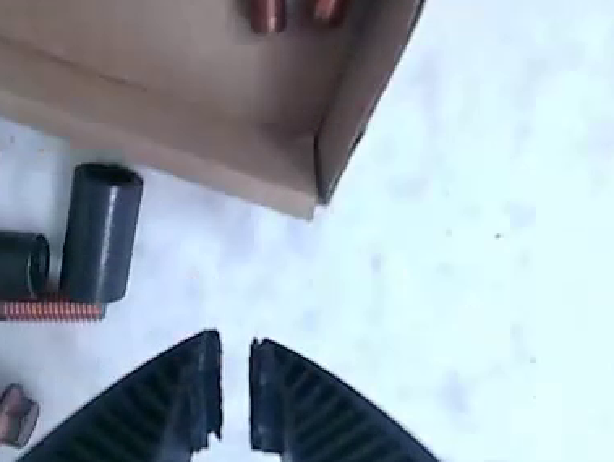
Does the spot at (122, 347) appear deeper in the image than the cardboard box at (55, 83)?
yes
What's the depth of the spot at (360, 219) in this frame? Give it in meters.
0.195 m
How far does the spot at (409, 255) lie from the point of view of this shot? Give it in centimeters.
19.9 cm
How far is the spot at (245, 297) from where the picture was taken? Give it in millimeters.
202 mm
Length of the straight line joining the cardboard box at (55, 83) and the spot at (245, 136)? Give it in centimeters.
4.2 cm
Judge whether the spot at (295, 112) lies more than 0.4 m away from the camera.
no
